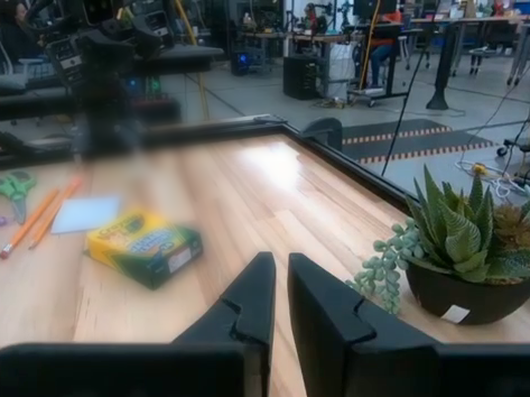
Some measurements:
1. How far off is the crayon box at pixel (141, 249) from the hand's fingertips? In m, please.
0.282 metres.
